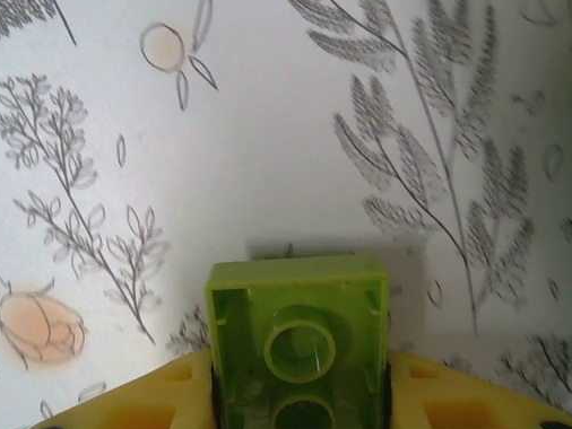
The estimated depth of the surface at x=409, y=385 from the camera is 3.0 inches.
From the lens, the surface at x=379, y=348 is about 3.1 inches away.
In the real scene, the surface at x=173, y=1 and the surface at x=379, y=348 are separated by 2.9 inches, point to point.
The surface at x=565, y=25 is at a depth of 3.3 inches.
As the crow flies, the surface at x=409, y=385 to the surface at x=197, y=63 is 2.8 inches.
